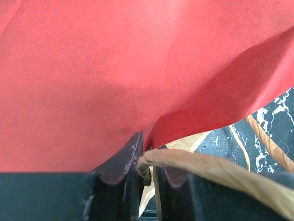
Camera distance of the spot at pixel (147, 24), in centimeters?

21.0 centimeters

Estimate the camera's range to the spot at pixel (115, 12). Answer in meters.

0.208 meters

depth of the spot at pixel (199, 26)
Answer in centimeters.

20.7 centimeters

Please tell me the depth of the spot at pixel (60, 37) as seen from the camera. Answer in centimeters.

21.0 centimeters

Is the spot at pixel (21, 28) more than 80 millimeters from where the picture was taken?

yes

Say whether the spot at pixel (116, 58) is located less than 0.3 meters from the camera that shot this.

yes

